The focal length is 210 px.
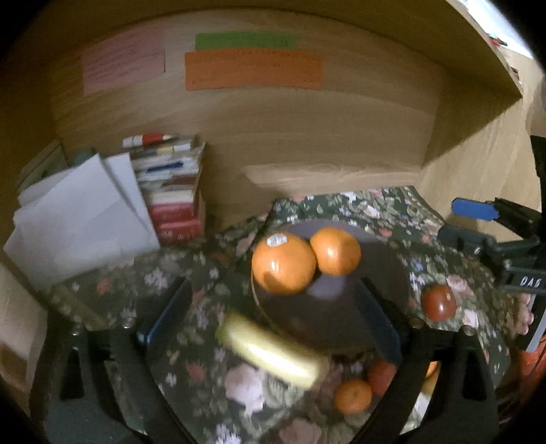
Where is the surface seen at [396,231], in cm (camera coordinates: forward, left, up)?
(32.2, -21.5, -1.9)

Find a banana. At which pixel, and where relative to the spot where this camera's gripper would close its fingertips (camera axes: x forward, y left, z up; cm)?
[273, 348], offset (2.4, 0.0, -7.4)

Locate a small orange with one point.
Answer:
(353,396)

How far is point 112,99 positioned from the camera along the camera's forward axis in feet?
0.670

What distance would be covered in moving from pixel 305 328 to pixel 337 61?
14.68 inches

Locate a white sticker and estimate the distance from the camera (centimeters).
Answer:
(277, 239), 21.2 centimeters

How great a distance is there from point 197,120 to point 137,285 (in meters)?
0.241

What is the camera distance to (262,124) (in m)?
0.303

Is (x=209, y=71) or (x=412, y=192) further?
(x=412, y=192)

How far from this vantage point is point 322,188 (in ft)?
1.320

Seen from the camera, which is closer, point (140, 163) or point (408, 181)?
point (140, 163)

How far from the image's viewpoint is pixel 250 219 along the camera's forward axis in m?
0.335

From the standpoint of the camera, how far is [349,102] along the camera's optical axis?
0.992 feet

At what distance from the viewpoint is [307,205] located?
0.377m

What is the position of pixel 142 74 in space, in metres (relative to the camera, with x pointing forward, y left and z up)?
(0.200, 0.187, 0.208)

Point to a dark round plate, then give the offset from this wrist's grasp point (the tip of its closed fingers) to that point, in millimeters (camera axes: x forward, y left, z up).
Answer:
(341, 324), offset (64, -73, -76)

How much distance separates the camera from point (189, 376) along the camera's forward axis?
0.143m

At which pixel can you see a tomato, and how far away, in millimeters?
(439, 302), 172 millimeters

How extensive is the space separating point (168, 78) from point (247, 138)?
6.31 inches

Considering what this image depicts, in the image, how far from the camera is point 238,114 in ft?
0.931

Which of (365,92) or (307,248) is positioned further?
(365,92)

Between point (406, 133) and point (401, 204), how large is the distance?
6.29 inches
